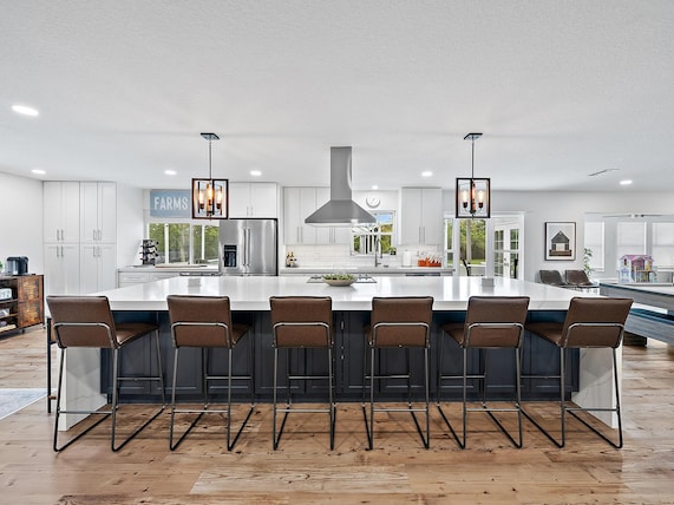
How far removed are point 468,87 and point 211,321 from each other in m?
2.25

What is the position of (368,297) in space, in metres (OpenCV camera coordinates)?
(0.23, 0.33, 2.86)

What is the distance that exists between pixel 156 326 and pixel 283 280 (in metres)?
1.48

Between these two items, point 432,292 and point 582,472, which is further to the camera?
point 432,292

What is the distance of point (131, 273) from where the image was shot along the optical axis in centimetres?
642

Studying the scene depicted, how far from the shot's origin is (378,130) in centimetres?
355

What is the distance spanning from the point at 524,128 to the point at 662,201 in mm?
6232

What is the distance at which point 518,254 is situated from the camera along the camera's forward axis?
758cm

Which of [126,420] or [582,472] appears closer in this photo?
[582,472]

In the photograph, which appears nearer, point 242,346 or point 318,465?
point 318,465

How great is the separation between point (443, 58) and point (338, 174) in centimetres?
211

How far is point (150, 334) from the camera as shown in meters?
3.03

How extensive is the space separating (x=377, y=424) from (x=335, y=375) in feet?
1.57

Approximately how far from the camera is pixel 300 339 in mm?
2485

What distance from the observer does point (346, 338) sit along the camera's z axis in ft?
9.95

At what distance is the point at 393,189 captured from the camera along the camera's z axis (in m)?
7.02

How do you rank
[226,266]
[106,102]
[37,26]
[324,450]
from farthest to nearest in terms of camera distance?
1. [226,266]
2. [106,102]
3. [324,450]
4. [37,26]

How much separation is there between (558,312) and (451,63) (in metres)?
2.04

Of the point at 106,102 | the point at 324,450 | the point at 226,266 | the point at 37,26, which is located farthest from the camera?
the point at 226,266

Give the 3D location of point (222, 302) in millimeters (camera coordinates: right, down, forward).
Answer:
(-708, 311, 2431)

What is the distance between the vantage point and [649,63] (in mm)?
2216

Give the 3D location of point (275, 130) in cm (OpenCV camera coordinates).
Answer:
(-56, -111, 358)

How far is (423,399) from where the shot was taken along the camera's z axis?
312 centimetres
